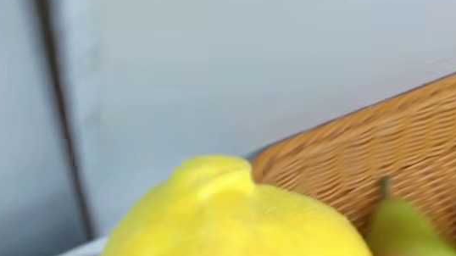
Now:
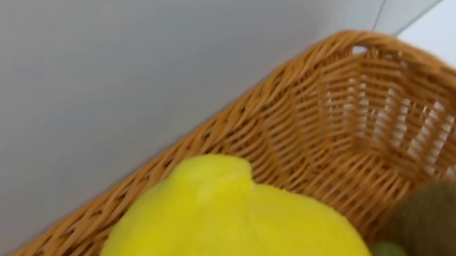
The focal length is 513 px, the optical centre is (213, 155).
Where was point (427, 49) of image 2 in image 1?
out of view
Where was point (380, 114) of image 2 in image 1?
out of view
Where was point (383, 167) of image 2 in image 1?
out of view
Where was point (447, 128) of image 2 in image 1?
out of view
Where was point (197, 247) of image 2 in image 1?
moved
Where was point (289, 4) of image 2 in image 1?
out of view
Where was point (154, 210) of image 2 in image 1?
moved
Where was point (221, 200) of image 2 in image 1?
moved
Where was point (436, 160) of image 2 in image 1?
out of view
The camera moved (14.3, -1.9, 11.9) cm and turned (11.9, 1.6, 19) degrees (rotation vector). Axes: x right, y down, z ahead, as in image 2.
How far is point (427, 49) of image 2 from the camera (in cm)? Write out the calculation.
Match in image 1: out of view, so can't triangulate
Estimated depth ≈ 35.2 cm
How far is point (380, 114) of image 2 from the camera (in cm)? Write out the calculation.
Match in image 1: out of view, so can't triangulate
Estimated depth ≈ 27.4 cm
